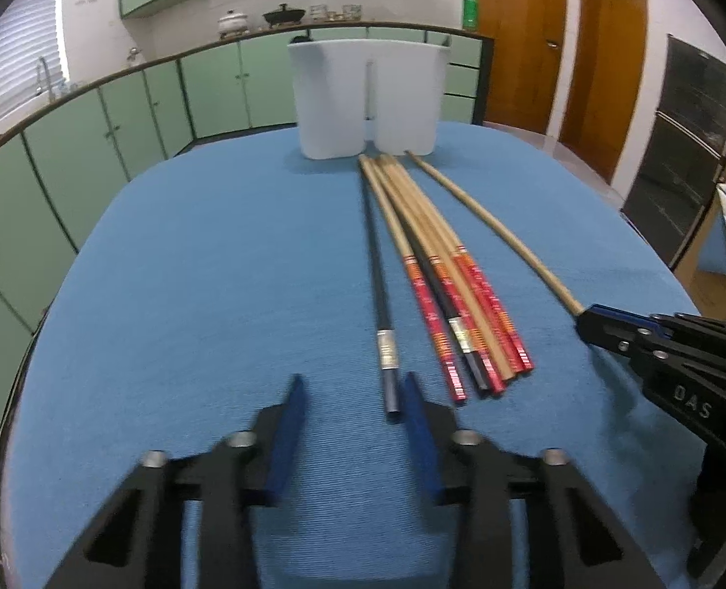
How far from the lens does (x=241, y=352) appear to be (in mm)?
137

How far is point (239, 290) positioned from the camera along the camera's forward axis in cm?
16.4

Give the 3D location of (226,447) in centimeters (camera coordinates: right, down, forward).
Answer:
(-3.8, 4.2, 7.0)

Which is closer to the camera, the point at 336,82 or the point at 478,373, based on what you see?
the point at 478,373

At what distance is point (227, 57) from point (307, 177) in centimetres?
200.5

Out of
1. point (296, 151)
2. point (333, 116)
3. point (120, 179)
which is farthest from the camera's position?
point (120, 179)

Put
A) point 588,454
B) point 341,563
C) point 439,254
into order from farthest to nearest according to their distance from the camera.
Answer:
point 439,254
point 588,454
point 341,563

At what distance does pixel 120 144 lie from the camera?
3.319 ft

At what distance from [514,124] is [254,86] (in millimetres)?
2192

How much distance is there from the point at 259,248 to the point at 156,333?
3.34 inches

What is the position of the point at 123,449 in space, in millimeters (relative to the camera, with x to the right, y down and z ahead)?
(-114, 73, 96)

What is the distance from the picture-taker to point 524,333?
0.15 metres

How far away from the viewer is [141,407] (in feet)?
0.37

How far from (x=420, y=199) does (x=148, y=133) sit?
184.0 centimetres

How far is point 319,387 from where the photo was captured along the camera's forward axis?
0.13 meters

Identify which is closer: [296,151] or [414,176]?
[414,176]

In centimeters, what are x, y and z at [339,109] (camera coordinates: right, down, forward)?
(-2.0, -16.8, 23.8)

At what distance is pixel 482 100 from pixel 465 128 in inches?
70.44

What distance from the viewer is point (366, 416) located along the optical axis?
118mm

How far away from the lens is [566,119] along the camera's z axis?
1.92 m

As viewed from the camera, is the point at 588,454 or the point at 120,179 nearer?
the point at 588,454

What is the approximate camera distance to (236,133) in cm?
182.0

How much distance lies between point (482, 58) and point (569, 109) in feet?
3.79
